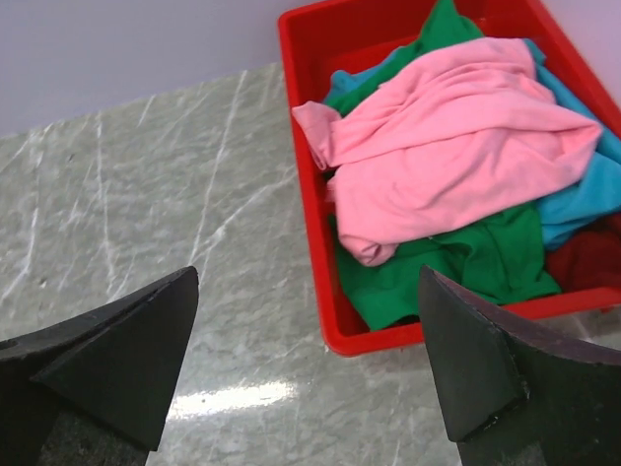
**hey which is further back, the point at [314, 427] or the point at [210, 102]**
point at [210, 102]

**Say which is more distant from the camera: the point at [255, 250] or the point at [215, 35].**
point at [215, 35]

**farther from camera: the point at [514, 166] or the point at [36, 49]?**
point at [36, 49]

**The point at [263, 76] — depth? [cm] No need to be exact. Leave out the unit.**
56

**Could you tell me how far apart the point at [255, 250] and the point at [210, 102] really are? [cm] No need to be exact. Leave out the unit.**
26

